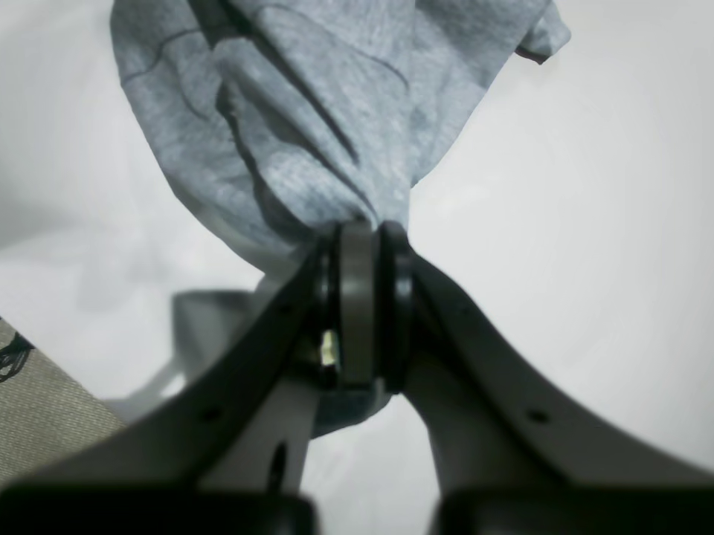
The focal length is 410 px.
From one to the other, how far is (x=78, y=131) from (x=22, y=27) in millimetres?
52

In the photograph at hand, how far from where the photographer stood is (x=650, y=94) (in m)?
0.346

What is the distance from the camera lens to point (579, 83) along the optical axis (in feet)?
1.046

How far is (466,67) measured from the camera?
0.270 meters

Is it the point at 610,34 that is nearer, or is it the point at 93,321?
the point at 93,321

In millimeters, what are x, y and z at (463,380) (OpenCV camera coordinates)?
(18, 19, 68)

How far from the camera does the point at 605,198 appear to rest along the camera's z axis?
0.347 meters

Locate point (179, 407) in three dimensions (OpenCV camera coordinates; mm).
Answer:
(-26, 20, 60)

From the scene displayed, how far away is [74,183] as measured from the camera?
21.9cm

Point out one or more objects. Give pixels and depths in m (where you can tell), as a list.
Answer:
- table [634, 224]: 0.364 m
- t-shirt [307, 112]

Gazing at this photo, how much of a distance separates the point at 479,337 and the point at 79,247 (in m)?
0.229

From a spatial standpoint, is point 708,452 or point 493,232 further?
point 708,452

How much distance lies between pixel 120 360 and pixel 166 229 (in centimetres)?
8.0

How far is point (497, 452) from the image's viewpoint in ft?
0.189

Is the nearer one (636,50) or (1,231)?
(1,231)

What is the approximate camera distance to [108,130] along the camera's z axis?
0.721 feet

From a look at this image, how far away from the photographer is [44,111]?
21.1cm

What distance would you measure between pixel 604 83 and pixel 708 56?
0.133 metres
